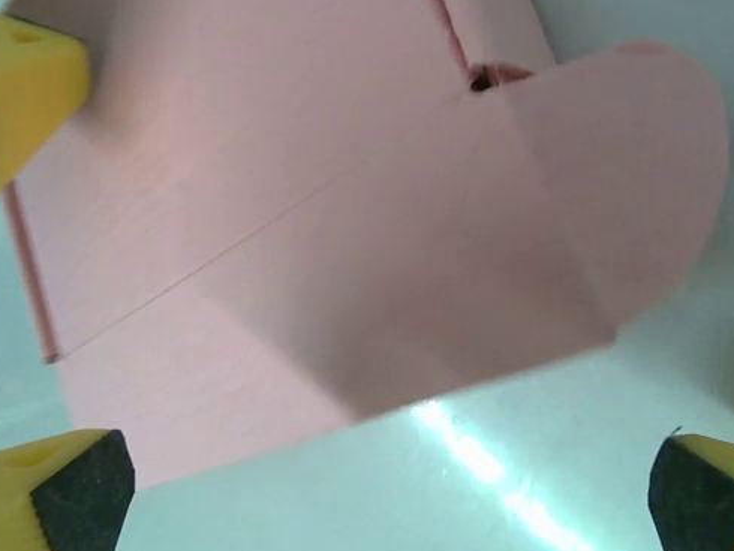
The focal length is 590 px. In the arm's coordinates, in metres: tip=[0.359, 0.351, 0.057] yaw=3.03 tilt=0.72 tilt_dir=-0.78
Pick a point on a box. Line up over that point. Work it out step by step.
Box: at (280, 190)
Spot straight below the gripper: (500, 396)
Offset right in the picture: about -0.025 m
Offset up in the picture: about 0.043 m
Picture right, in the arm's axes = (cos(yaw), sin(yaw)) = (cos(3.03), sin(3.03)) = (-0.994, 0.111)
Picture up, in the arm's axes = (-sin(yaw), cos(yaw)) = (-0.111, -0.994)
Move = offset right * picture right + offset up * picture up = -0.025 * (-0.994, 0.111) + 0.043 * (-0.111, -0.994) = (0.020, -0.046) m
New position = tip + move = (0.359, 0.351) + (0.020, -0.046) = (0.379, 0.305) m
Distance to move = sqrt(0.020^2 + (-0.046)^2) = 0.050 m
Lined up before moving (within 0.02 m)? 0.050 >= 0.02, so no
